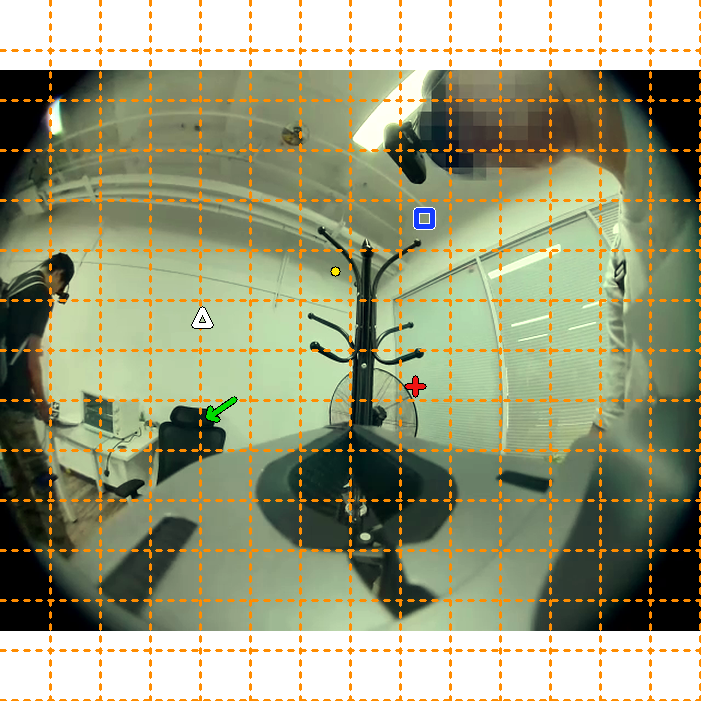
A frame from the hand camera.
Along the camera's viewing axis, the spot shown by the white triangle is 3.8 feet out.
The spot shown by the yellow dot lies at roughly 6.6 feet from the camera.
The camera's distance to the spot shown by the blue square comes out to 5.7 feet.
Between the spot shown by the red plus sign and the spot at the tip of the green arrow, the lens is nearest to the spot at the tip of the green arrow.
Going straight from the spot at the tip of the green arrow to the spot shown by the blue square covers 10.3 feet.
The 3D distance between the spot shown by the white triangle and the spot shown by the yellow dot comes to 5.2 feet.
